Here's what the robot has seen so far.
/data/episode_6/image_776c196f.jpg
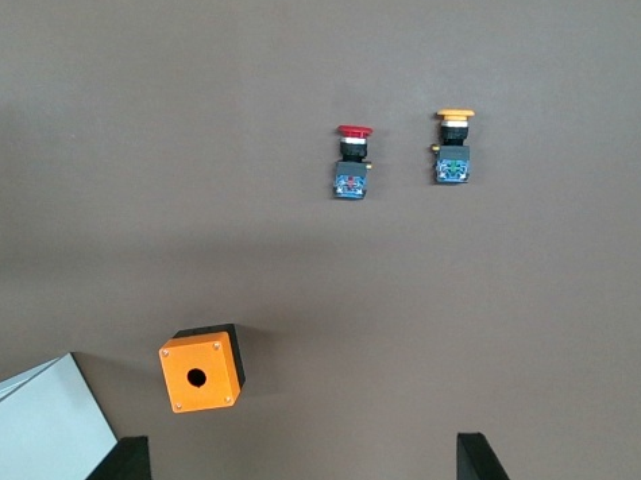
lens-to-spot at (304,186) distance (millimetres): 597
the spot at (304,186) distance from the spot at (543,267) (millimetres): 290
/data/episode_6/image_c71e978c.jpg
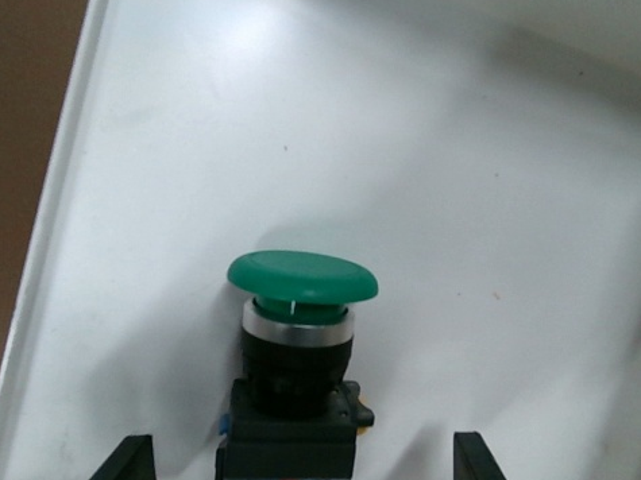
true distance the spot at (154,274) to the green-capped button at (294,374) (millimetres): 52
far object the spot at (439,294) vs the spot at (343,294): spot at (439,294)
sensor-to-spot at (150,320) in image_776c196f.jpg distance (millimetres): 638
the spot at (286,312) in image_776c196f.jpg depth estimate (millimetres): 624
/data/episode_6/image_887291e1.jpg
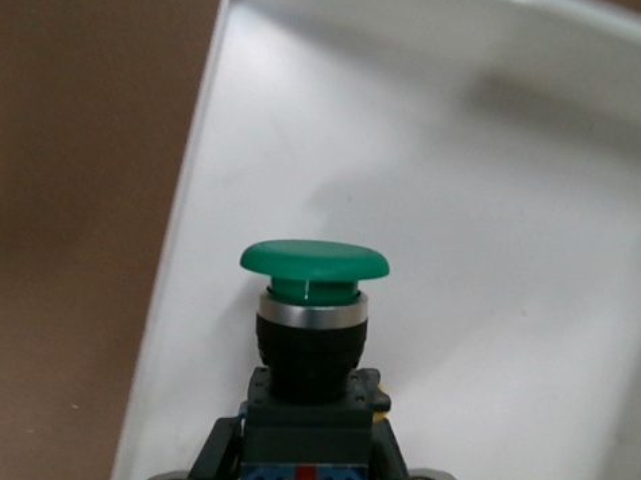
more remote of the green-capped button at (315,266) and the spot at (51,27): spot at (51,27)
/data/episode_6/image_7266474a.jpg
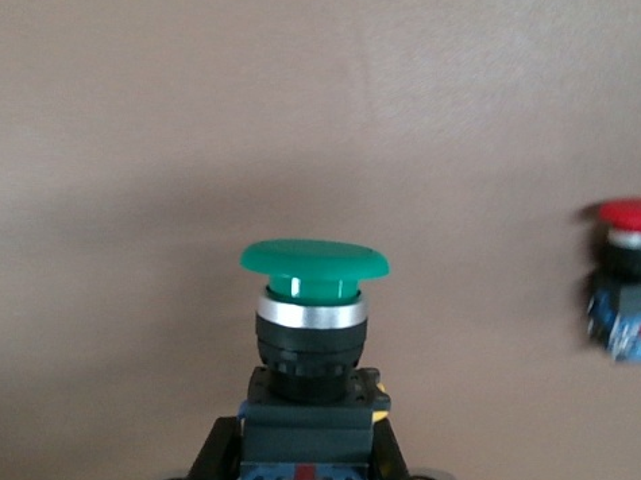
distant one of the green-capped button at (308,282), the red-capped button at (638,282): red-capped button
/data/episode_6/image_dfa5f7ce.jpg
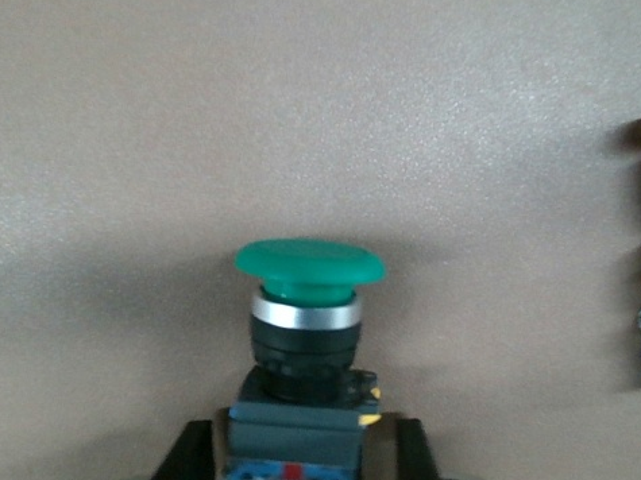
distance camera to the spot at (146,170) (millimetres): 153
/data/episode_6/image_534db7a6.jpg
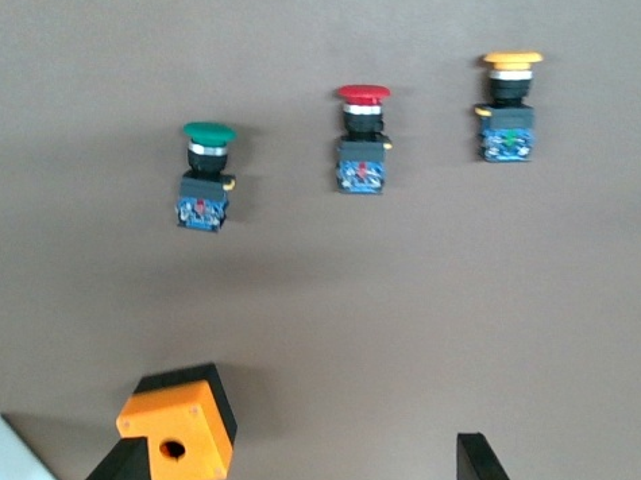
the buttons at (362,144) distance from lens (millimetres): 381
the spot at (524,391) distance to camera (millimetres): 480
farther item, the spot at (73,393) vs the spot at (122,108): spot at (73,393)
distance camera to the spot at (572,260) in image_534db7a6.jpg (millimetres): 437
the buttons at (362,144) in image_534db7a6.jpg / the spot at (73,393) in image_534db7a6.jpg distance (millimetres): 349
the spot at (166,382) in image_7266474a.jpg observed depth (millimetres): 287
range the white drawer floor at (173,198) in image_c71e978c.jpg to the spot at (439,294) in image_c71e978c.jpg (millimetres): 86
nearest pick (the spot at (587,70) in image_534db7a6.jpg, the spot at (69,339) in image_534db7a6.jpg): spot at (587,70) in image_534db7a6.jpg
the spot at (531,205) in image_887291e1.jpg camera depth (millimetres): 198
